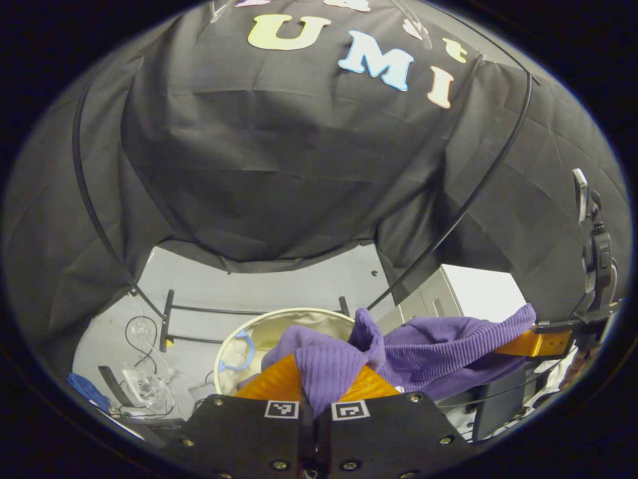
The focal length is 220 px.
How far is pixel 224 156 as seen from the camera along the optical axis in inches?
28.87

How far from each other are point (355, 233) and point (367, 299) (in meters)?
0.423

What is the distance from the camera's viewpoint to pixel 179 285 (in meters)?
0.856

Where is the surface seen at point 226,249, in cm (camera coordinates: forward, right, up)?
(107.2, -49.8, -5.9)

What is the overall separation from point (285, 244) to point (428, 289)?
748 millimetres

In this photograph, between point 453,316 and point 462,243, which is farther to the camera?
point 462,243

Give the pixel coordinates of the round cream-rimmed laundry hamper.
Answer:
(278, 322)

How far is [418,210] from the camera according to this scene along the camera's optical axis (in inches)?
47.35

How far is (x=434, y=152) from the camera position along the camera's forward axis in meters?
0.930

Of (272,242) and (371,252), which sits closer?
(272,242)

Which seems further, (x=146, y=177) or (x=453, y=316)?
(x=146, y=177)

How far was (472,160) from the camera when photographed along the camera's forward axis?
808 millimetres

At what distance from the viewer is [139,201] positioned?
72.7cm

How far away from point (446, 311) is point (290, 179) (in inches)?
32.10

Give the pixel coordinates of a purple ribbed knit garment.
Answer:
(437,349)

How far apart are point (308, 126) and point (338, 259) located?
84.9cm

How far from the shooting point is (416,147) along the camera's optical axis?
35.02 inches

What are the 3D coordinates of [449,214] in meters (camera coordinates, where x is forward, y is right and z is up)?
(1.012, 0.726, 0.158)

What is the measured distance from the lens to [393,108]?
2.403ft
